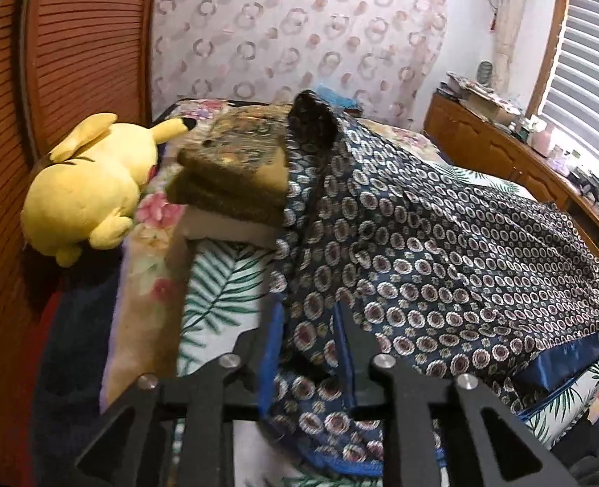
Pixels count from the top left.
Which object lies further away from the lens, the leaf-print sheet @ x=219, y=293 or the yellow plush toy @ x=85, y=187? the yellow plush toy
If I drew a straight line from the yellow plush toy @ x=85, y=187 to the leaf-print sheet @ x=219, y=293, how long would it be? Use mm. 367 mm
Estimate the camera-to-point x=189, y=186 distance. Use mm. 205 mm
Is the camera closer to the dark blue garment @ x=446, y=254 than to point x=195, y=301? no
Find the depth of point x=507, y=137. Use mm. 1276 mm
